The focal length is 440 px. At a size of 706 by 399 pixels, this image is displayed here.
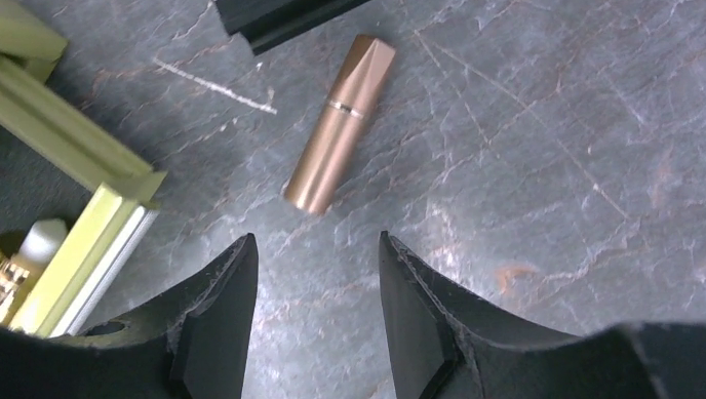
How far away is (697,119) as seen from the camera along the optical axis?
0.20 meters

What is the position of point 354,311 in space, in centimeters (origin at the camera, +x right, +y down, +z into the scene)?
(0.0, 5.4, 21.7)

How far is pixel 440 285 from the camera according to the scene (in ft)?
0.33

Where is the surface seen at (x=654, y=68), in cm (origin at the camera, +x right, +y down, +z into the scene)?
(13.0, -5.7, 19.9)

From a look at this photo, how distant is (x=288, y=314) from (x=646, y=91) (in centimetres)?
19.1

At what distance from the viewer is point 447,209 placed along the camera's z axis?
0.689 ft

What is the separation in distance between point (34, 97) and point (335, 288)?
158 mm

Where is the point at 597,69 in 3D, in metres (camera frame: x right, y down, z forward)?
(0.107, -0.057, 0.201)

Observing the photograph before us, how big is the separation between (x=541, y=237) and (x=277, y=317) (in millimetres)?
131

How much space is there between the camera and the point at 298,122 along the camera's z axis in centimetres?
21.2

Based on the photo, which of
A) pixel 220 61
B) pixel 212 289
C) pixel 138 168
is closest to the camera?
pixel 212 289

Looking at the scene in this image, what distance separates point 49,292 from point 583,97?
232 millimetres

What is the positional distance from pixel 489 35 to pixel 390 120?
0.06 metres

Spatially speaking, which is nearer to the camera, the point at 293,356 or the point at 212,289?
the point at 212,289

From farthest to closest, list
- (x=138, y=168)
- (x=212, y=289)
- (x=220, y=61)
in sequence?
(x=220, y=61)
(x=138, y=168)
(x=212, y=289)

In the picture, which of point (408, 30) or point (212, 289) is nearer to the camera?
point (212, 289)

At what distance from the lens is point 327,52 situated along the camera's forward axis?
208 millimetres

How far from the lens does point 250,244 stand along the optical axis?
133 mm

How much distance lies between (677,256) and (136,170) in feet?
0.79

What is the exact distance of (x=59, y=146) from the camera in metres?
0.16

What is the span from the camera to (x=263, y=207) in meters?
0.22

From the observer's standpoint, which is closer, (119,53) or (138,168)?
(138,168)

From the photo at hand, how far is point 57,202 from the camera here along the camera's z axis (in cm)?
21.1
